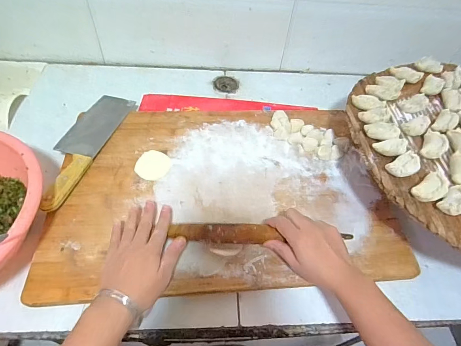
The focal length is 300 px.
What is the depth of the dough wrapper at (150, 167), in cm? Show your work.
Opposite edges: (163, 152), (143, 179)
Physical size ≈ 6.0 cm
Apparent size = √((163 − 143)² + (179 − 152)²) = 34 px
Distance = focal length × physical size ÷ apparent size = 300 × 6.0 ÷ 34 = 52.9 cm
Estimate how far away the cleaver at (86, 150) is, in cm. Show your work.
Opposite edges: (124, 98), (39, 208)
Physical size ≈ 25.1 cm
Apparent size = √((124 − 39)² + (208 − 98)²) = 139 px
Distance = focal length × physical size ÷ apparent size = 300 × 25.1 ÷ 139 = 54.2 cm
